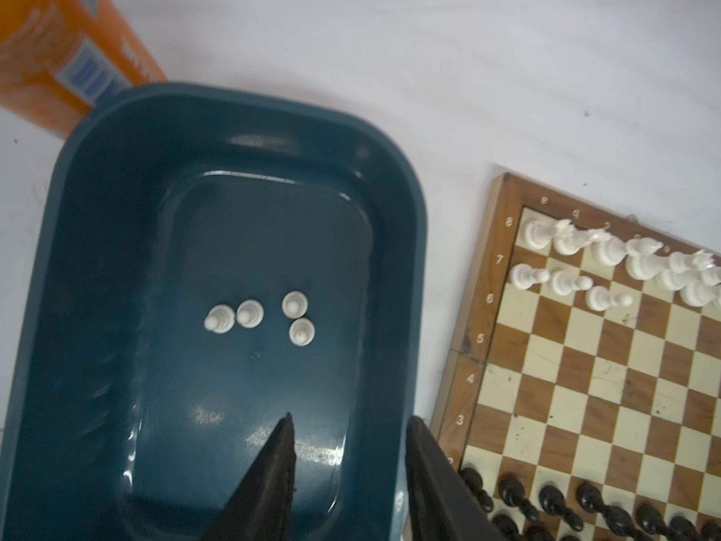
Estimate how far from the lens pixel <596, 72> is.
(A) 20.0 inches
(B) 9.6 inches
B
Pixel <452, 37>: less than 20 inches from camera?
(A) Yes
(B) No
A
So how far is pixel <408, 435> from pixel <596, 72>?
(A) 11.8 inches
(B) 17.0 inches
A
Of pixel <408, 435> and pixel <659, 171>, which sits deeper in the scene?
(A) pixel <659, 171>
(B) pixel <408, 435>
A
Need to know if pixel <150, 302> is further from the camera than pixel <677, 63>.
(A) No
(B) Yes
A
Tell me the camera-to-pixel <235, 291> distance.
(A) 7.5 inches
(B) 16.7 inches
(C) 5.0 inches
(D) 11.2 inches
A
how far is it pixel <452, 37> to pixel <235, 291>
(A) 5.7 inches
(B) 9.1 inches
B
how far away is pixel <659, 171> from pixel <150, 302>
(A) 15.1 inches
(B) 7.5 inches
A
